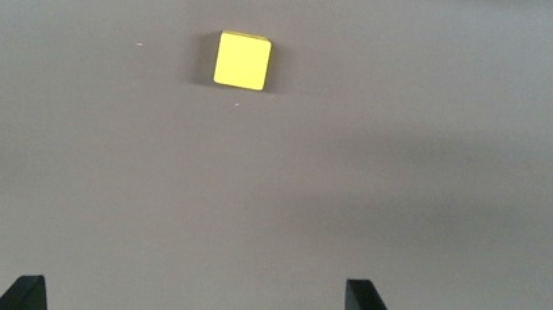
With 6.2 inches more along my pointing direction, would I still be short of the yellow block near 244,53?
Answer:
Yep.
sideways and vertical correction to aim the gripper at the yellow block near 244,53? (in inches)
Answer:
Right 1.0 inches, then up 2.9 inches.
